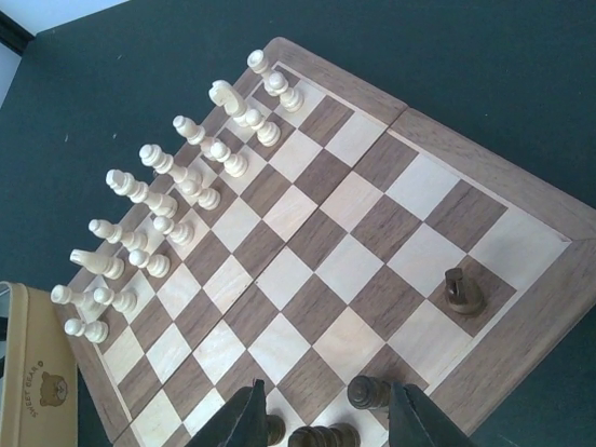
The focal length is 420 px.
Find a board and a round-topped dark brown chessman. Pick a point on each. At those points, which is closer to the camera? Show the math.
Board: at (306, 285), depth ≈ 24.9 cm
Round-topped dark brown chessman: at (368, 393), depth ≈ 16.9 cm
Comparison: 16.9 < 24.9
Answer: round-topped dark brown chessman
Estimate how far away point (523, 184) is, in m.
0.21
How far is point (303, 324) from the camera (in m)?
0.24
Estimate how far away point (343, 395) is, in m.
0.22
